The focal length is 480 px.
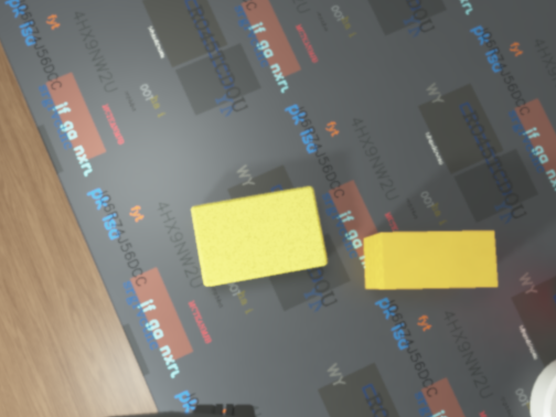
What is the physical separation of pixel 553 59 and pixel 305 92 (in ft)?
0.735

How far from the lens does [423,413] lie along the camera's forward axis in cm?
39.5

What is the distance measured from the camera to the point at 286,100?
1.390ft

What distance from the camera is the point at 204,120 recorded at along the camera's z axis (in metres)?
0.414

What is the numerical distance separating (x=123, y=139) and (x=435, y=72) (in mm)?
276

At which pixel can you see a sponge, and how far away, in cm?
(258, 235), 37.7 cm

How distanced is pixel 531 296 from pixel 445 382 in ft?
0.341

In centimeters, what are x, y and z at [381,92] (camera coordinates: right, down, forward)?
(8.9, -10.0, 43.3)

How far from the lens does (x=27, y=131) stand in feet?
3.440

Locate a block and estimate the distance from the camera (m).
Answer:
(430, 259), 0.365 m

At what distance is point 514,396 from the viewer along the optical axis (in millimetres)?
405

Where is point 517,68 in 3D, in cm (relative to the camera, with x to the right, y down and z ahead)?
(21.0, -12.2, 44.9)

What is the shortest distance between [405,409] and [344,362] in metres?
0.063

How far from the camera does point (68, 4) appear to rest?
41.8 centimetres

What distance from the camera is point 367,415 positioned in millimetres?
390

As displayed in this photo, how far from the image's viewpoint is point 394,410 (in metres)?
0.393
